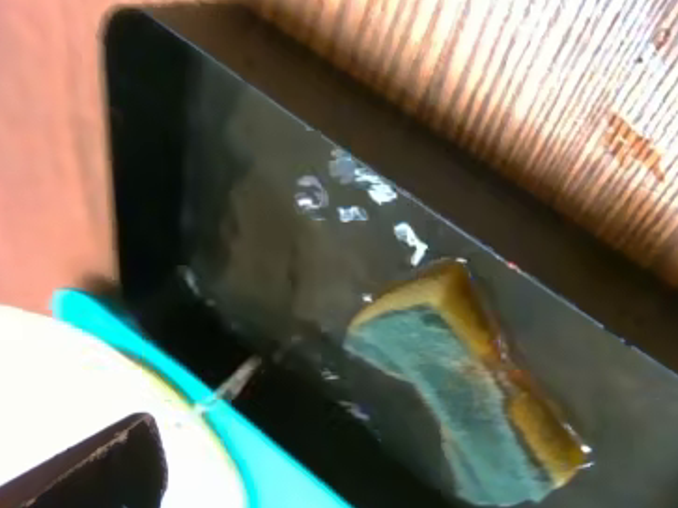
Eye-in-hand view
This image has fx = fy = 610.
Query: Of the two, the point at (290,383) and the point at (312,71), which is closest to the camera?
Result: the point at (312,71)
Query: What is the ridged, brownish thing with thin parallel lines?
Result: It is a ribbed, wood-toned surface, but I can't tell exactly what it belongs to.
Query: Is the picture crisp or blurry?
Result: Rather blurry and soft.
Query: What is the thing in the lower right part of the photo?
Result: It looks like a used two-tone kitchen sponge.
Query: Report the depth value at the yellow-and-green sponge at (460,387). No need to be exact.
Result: 22cm
